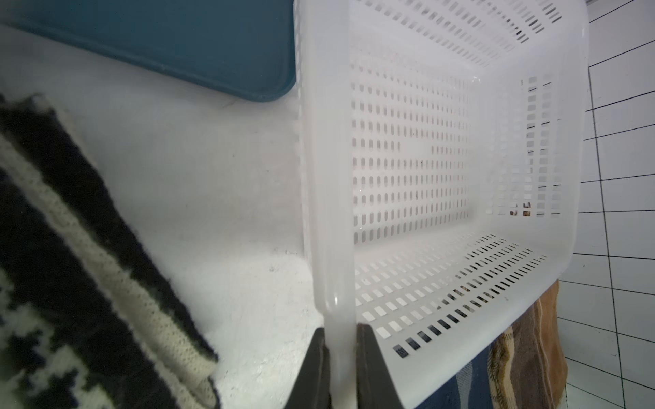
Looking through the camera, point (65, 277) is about 92mm away.
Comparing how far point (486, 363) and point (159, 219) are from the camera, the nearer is point (159, 219).
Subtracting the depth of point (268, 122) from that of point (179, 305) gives -45mm.
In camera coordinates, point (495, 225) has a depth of 291mm.
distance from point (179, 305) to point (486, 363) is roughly 412mm
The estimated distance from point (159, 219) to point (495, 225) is 349mm.
